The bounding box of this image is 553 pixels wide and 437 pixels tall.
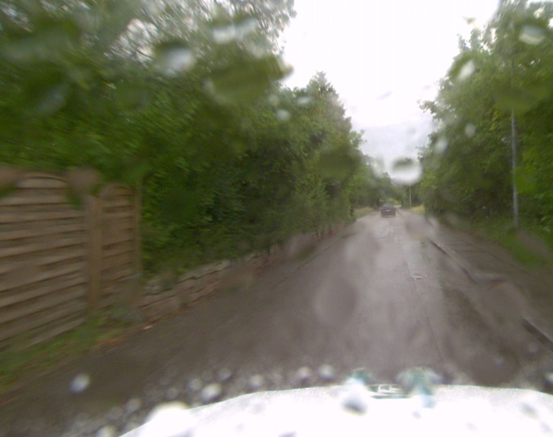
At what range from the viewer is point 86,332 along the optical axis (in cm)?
591

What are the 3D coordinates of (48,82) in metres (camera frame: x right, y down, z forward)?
(-3.05, -1.90, 7.53)

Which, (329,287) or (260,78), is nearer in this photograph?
(260,78)

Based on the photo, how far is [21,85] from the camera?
8.12m

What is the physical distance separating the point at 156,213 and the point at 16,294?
2646mm

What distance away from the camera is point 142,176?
7.52m

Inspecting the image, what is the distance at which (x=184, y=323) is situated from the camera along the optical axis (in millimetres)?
7093

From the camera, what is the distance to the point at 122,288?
7269 mm

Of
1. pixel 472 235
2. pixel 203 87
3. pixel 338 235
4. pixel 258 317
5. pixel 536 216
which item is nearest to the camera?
pixel 258 317

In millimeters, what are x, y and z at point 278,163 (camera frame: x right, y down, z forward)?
(147, -1278, 11518)

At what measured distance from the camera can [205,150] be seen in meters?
8.53

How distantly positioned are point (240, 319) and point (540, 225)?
27.2ft

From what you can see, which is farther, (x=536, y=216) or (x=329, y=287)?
(x=536, y=216)

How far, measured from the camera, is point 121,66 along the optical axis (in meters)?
7.15

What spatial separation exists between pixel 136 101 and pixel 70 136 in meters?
1.04

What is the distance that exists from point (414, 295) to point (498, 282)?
150 centimetres

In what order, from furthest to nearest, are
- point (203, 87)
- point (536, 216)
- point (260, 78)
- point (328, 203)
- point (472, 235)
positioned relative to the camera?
point (328, 203) > point (472, 235) > point (536, 216) > point (203, 87) > point (260, 78)

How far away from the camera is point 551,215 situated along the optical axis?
37.2 ft

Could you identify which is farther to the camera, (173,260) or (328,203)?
(328,203)

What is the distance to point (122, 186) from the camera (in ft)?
23.6

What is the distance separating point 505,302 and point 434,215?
99.5 feet

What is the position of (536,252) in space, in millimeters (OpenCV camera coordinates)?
(5959, 792, 9977)

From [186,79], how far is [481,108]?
11.9 meters
